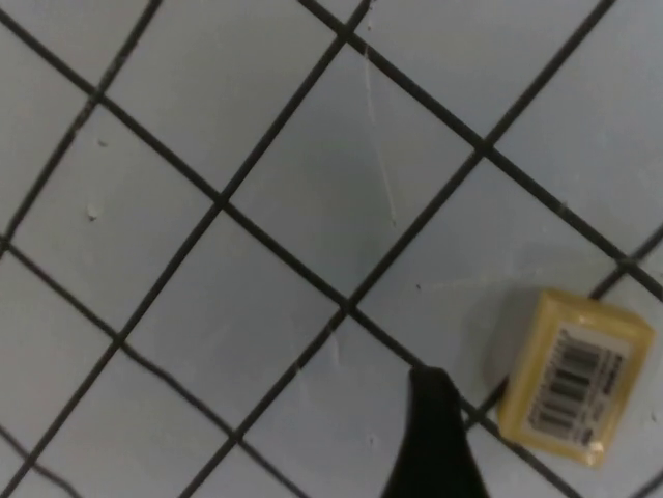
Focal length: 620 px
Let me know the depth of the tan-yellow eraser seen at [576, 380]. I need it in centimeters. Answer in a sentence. The distance between the lens and the tan-yellow eraser seen at [576, 380] is 14.5 centimeters.
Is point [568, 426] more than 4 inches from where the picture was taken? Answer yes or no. Yes
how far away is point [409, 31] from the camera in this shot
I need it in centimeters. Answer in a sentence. The camera sees point [409, 31] at a depth of 15.4 centimeters.
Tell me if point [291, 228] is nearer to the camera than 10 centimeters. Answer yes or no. No
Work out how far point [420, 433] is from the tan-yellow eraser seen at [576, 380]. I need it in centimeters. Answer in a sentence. Measured point to point, point [420, 433] and the tan-yellow eraser seen at [576, 380] are 7.5 centimeters apart.
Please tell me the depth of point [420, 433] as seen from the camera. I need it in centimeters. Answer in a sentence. Relative to the camera, point [420, 433] sits at a depth of 8.5 centimeters.
